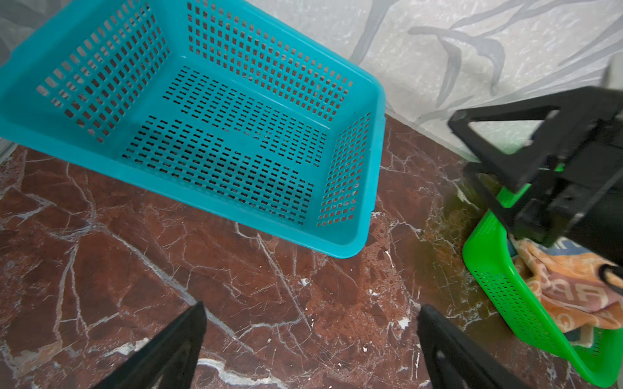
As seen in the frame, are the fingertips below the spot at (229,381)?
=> No.
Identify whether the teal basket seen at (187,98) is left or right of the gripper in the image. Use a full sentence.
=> In the photo, the teal basket seen at (187,98) is found to the left of the gripper.
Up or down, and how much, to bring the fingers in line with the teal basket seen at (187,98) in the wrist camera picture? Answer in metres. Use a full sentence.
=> In the tool frame, the up-or-down offset from the tool line to the teal basket seen at (187,98) is 0.061 m up.
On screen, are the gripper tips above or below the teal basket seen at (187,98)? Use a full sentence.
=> In the photo, the gripper tips are below the teal basket seen at (187,98).
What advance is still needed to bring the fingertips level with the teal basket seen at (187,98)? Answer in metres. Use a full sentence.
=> Counting only the direction the gripper points, the teal basket seen at (187,98) is ahead of the jaw tips by 0.294 m.
